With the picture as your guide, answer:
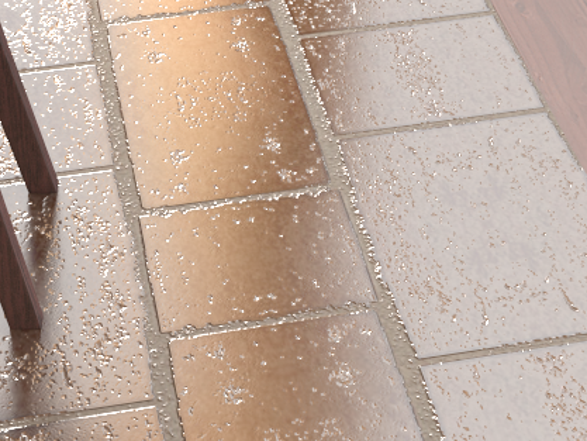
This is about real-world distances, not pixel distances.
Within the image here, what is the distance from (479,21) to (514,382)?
2.92ft

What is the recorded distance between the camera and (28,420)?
188 centimetres

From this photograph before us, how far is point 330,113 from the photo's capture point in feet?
7.77

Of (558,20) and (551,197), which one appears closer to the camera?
(551,197)

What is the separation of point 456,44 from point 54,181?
0.87 m

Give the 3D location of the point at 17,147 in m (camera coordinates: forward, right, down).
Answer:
(2.10, -0.47, -0.12)

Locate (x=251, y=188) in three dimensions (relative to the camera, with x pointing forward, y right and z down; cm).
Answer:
(223, -8, -6)

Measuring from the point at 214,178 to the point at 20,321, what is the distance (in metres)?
0.46

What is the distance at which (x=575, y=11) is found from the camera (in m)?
2.60

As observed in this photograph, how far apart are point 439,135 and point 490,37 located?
0.32 m

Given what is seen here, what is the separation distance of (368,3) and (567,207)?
654 mm

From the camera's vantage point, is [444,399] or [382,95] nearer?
[444,399]

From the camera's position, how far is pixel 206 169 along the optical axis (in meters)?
2.26

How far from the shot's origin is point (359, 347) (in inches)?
78.7

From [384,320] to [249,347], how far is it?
22cm

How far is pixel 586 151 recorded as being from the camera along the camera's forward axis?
2322 mm

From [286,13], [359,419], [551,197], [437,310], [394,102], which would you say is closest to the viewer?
[359,419]

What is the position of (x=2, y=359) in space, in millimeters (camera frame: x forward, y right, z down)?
(1952, -461, 221)

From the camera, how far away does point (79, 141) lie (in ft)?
7.52

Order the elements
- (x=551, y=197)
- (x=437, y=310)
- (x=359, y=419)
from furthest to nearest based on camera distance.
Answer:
1. (x=551, y=197)
2. (x=437, y=310)
3. (x=359, y=419)

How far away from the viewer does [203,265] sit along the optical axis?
6.89 feet

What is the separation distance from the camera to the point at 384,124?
2.35m
